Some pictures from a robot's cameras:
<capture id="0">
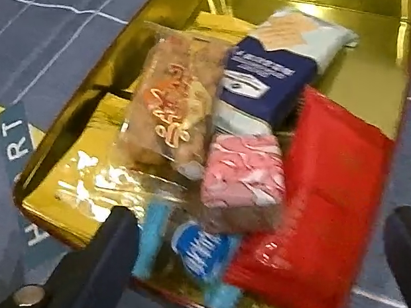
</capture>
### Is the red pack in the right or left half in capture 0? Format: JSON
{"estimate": "right"}

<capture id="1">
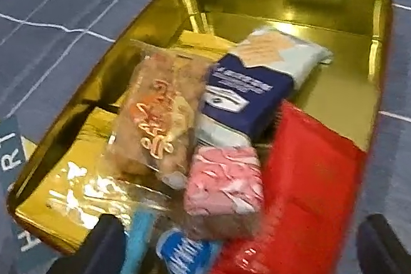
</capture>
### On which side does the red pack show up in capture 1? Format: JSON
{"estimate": "right"}

